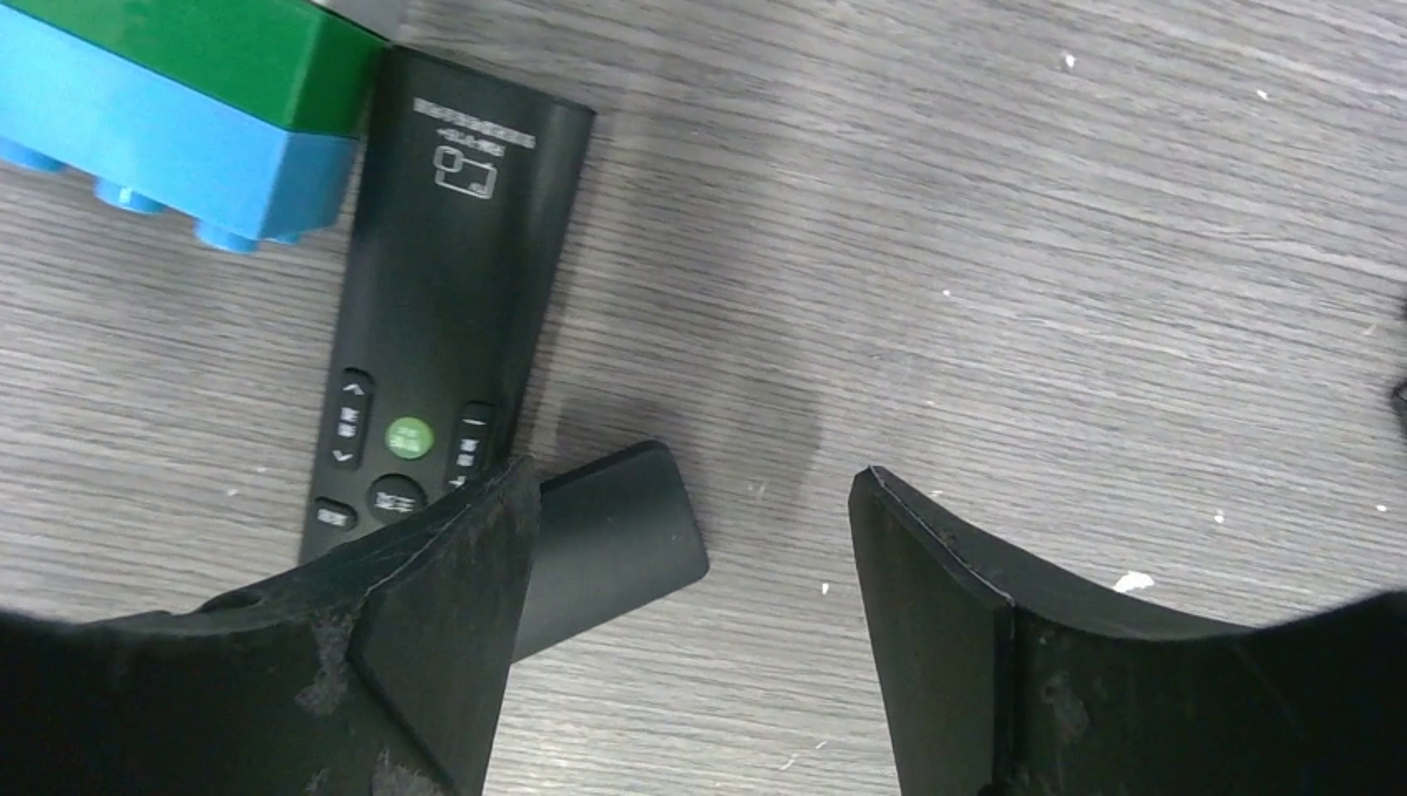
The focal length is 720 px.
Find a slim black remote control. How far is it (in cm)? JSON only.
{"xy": [477, 141], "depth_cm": 13.1}
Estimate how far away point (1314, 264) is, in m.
0.166
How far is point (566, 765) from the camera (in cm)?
19.3
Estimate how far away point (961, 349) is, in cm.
16.6
